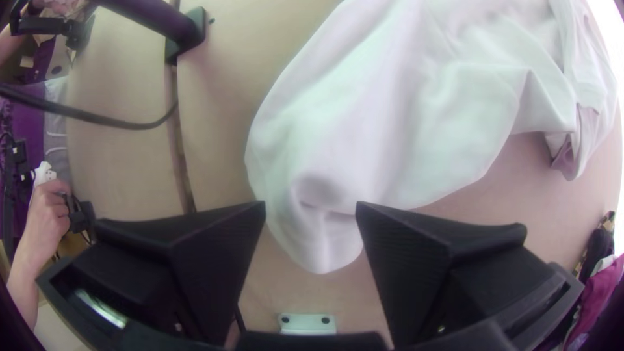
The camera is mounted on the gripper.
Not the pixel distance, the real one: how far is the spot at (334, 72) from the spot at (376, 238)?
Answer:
I get 9.7 cm.
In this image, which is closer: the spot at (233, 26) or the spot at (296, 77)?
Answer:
the spot at (296, 77)
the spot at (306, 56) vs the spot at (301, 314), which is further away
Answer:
The spot at (301, 314), I'd say.
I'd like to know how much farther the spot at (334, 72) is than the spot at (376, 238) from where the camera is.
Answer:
4.9 cm farther.
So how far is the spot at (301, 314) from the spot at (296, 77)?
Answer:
It comes to 20.6 cm.
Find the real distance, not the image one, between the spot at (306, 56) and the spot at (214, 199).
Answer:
About 13.8 cm, straight-line.
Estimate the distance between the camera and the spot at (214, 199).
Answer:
The camera is 17.8 cm from the spot at (214, 199).
